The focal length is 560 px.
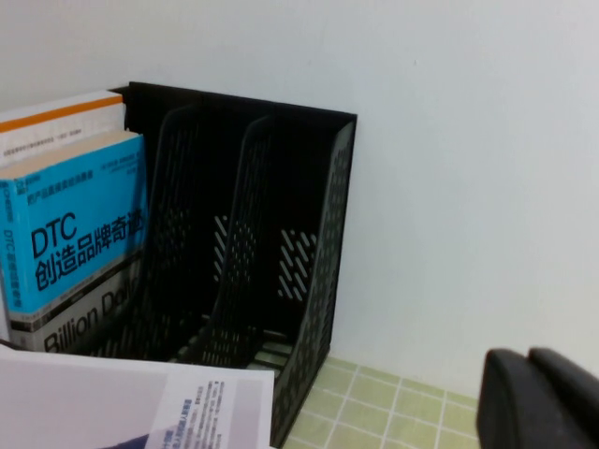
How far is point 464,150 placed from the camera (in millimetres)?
481

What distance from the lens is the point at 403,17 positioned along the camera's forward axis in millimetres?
460

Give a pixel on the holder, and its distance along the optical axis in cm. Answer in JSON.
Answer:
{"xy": [282, 206], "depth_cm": 53.5}

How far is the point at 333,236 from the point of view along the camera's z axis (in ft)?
1.622

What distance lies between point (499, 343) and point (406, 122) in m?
0.228

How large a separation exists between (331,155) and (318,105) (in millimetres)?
78

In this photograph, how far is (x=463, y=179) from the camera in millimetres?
490

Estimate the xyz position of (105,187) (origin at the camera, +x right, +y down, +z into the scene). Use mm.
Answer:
(-164, -38, 501)

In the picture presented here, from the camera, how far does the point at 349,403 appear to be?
532 mm

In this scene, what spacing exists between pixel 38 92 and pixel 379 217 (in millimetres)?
381

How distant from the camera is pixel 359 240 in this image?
54.3cm

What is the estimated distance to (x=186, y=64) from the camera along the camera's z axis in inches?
21.08

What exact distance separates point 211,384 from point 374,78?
0.286 metres

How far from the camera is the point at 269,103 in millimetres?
512

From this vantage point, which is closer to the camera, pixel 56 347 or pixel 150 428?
pixel 150 428

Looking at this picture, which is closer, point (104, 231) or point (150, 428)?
point (150, 428)

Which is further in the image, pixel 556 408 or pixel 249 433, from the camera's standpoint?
pixel 249 433

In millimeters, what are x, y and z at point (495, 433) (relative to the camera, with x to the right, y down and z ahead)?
(36, 36, 101)
